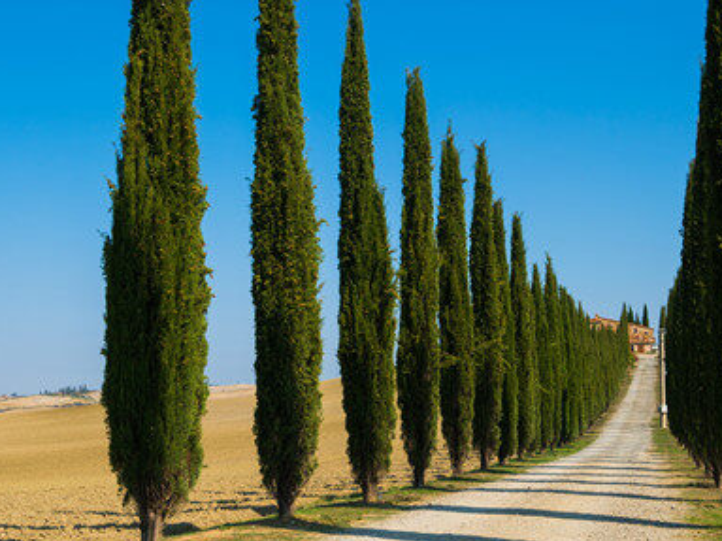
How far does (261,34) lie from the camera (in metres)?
15.7

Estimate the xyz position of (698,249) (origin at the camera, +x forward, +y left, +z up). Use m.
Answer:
(19.96, -8.82, 0.55)

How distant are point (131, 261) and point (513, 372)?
2159 centimetres

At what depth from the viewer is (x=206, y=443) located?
4949 cm

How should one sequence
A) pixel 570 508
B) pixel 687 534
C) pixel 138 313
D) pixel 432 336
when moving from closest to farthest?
pixel 138 313 → pixel 687 534 → pixel 570 508 → pixel 432 336

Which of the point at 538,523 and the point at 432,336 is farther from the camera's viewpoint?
the point at 432,336

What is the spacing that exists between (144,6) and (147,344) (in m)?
5.45

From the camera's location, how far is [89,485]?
89.3 ft

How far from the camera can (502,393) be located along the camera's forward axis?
30035 millimetres

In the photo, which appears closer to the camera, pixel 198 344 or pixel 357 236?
pixel 198 344

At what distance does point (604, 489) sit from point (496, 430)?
721 cm

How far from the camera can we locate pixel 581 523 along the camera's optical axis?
14.7m

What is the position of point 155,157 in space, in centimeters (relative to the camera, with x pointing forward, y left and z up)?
(1176, 321, 177)

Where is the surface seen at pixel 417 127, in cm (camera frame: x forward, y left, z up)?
(2264, -169, 429)

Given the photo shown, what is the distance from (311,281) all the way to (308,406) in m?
2.49

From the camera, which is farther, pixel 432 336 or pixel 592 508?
pixel 432 336

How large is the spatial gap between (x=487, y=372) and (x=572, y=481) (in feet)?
17.9

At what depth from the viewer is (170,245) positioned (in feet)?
37.5

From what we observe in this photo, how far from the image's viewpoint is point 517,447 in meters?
31.8

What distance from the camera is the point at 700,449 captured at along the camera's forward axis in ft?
75.0

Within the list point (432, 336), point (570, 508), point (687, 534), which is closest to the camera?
point (687, 534)

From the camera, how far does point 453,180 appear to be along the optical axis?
26.3 metres

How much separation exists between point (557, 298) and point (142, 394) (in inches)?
1474
